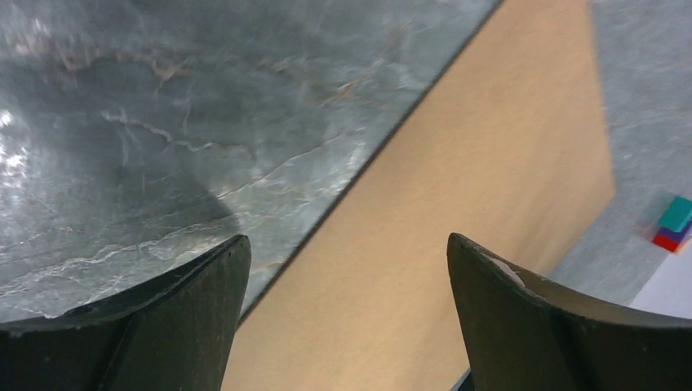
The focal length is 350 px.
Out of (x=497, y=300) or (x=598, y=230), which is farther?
(x=598, y=230)

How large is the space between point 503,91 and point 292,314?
0.176 m

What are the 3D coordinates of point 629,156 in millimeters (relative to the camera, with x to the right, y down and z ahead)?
(282, -41, 354)

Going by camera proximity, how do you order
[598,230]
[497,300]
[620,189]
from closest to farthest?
[497,300] < [620,189] < [598,230]

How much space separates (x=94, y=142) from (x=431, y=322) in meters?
0.262

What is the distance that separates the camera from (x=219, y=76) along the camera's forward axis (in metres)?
0.121

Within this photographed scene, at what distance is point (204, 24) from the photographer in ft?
0.365

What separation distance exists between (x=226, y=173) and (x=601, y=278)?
582 mm

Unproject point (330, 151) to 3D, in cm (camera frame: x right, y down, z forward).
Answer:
(-1.0, -2.1, 15.9)

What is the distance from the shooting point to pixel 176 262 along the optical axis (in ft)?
0.476

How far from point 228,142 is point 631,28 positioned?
284 millimetres

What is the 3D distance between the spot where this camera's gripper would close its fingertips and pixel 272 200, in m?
0.038

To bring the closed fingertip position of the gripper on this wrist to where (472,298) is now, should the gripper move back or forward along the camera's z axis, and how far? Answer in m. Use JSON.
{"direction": "back", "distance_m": 0.034}

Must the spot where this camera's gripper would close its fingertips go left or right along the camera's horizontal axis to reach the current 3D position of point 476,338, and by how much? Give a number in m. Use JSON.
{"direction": "right", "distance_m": 0.042}

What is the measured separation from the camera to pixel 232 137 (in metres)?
0.133

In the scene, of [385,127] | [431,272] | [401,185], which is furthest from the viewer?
[431,272]

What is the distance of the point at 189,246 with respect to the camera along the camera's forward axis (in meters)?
0.145

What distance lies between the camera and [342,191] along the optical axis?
0.174 metres

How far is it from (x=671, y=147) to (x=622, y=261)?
0.208 metres

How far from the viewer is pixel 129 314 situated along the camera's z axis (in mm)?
69

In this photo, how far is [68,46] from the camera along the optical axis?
0.318 feet

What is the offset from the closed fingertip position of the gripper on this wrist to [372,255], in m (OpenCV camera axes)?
(0.014, 0.016, 0.060)

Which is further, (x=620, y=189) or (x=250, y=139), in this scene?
(x=620, y=189)

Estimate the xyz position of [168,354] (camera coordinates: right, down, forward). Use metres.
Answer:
(-0.042, 0.037, 0.081)

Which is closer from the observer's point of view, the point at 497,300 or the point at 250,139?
the point at 497,300

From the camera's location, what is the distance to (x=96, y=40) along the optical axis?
0.099m

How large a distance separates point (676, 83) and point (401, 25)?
13.33 inches
